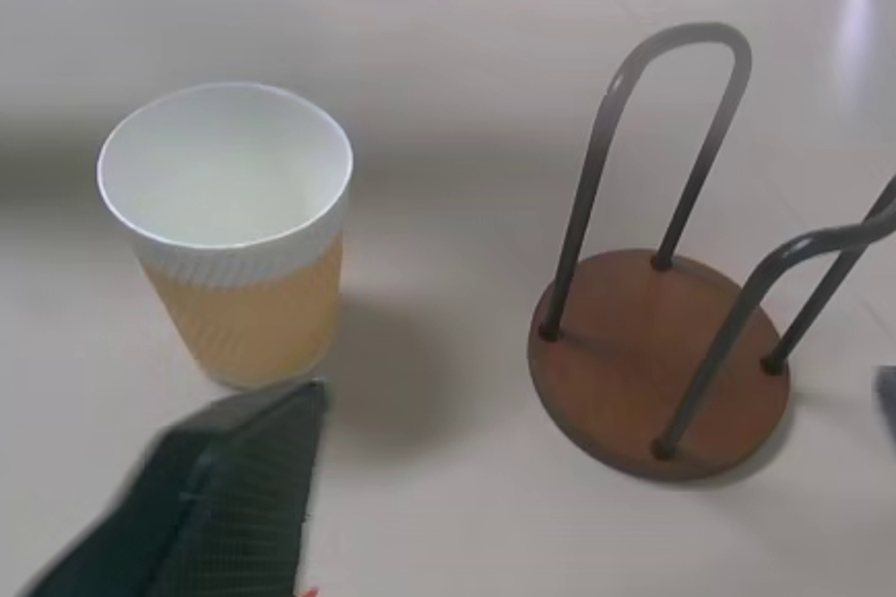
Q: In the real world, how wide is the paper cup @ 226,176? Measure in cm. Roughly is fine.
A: 7 cm.
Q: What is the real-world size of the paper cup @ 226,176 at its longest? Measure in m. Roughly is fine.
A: 0.10 m.
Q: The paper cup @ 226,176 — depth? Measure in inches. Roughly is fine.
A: 11 in.
